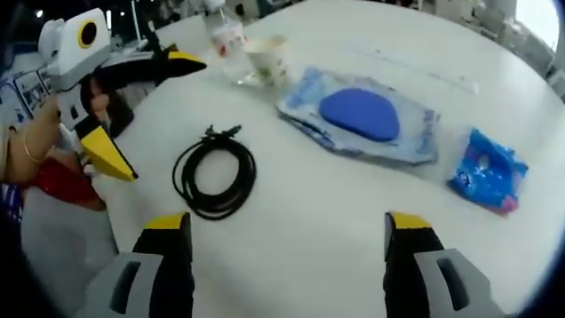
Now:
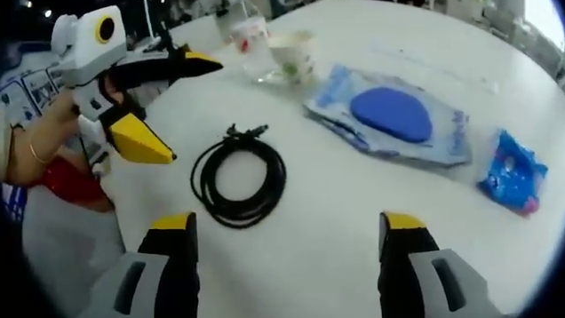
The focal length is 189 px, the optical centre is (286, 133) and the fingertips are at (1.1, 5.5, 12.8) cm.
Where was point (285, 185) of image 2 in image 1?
[255, 181]
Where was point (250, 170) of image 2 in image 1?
[226, 168]
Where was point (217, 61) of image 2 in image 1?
[201, 61]
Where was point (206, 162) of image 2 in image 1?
[186, 161]
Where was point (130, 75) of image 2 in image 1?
[115, 77]
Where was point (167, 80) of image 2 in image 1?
[153, 81]
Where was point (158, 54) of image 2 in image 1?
[144, 54]
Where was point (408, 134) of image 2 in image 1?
[375, 133]
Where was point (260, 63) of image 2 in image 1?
[239, 66]
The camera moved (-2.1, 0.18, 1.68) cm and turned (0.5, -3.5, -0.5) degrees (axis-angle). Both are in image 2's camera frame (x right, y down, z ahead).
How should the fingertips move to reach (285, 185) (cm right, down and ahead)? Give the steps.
Match in image 1: (255, 181)
Lens distortion: small
Corrected for the turn = (255, 181) rotated by (-0.5, 3.5, 0.5) degrees = (266, 182)
Parallax in x = 266 - 285 = -19 px
Pixels from centre = 266 - 286 = -20 px
Depth = (focal length * move right - pixels from centre * move ahead) / parallax = (189 * (-2.1) - (-20) * 1.68) / (-19) = (-396.9 - (-33.6)) / (-19) = -363.3 / (-19) = 19.1 cm
Right of the camera ≈ -0.1 cm
Down from the camera ≈ 5.5 cm
From the fingertips = (right, down, depth) - fingertips = (-0.1, 5.5, 19.1) - (1.1, 5.5, 12.8) = (-1.2, 0.0, 6.3) cm
Between the fingers? no
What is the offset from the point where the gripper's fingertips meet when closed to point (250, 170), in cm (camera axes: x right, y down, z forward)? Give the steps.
Match in image 1: (226, 168)
Lens distortion: too large to triangulate
Estimated depth ≈ 21.2 cm
Right of the camera ≈ -4.1 cm
Down from the camera ≈ 4.3 cm
From the fingertips = (right, down, depth) - fingertips = (-4.1, 4.3, 21.2) - (1.1, 5.5, 12.8) = (-5.2, -1.2, 8.4) cm
Between the fingers? no
